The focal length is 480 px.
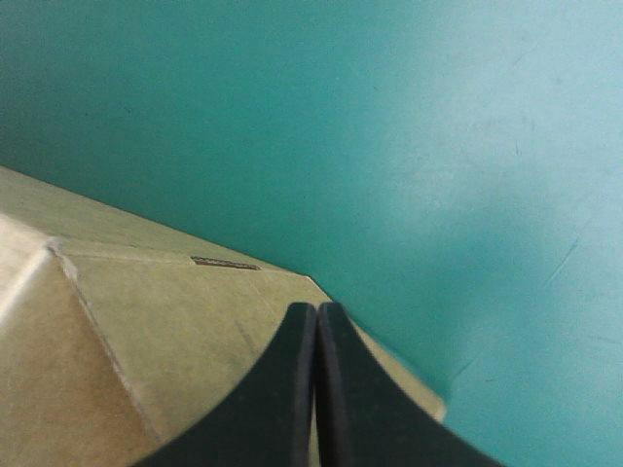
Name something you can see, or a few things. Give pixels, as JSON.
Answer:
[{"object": "box", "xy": [146, 331]}]

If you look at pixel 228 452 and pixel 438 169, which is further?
pixel 438 169

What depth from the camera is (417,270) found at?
0.258m

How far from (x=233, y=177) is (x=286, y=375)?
0.738ft

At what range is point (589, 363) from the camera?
0.751 ft

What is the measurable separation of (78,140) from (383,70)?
0.731 feet

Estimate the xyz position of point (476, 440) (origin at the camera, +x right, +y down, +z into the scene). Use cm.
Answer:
(8.5, 11.8, 24.9)

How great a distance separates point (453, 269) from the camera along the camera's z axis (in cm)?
25.1

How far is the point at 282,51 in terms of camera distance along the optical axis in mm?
284

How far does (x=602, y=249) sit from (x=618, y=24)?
4.07 inches

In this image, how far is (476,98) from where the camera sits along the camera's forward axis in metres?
0.245

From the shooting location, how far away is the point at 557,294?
23.3cm

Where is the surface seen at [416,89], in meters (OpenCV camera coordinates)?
(0.056, -0.064, 0.256)

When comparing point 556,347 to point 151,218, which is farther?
point 151,218

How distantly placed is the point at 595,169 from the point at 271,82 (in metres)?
0.177

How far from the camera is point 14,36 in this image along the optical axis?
366 mm

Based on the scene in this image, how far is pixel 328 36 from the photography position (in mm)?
273

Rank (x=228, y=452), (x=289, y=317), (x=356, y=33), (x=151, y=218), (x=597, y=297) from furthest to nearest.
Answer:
(x=151, y=218), (x=356, y=33), (x=597, y=297), (x=289, y=317), (x=228, y=452)
